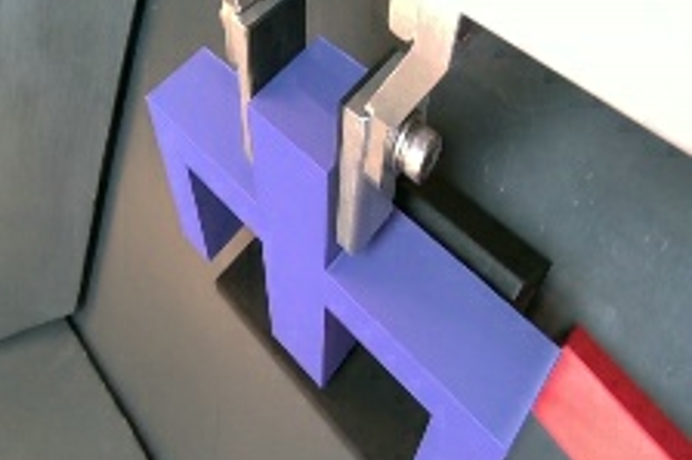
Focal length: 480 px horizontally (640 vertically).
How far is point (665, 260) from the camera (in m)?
0.16
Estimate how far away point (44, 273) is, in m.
0.37
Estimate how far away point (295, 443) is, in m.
0.27
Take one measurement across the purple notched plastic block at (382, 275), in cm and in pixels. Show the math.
Actual size ≈ 15.5 cm
Opposite edges: (193, 60), (518, 429)
Apparent size = √((518 - 193)² + (429 - 60)²) = 492 px
